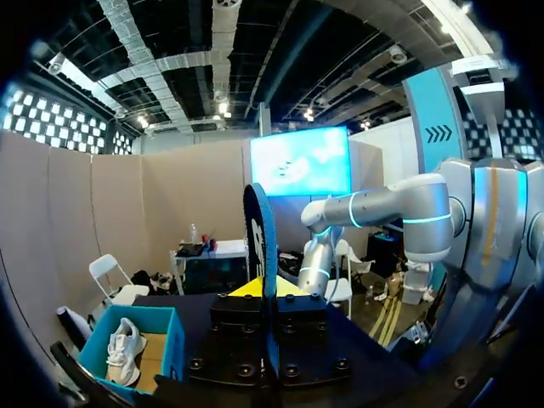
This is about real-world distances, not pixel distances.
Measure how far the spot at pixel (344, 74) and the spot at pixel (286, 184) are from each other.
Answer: 17.9 feet
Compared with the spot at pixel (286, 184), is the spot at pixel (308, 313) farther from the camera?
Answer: Nope
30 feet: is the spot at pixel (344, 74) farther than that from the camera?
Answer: Nope
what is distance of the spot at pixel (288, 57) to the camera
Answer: 13.2 feet
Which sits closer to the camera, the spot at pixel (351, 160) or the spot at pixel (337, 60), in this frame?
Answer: The spot at pixel (351, 160)
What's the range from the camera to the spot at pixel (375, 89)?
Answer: 15.1 feet
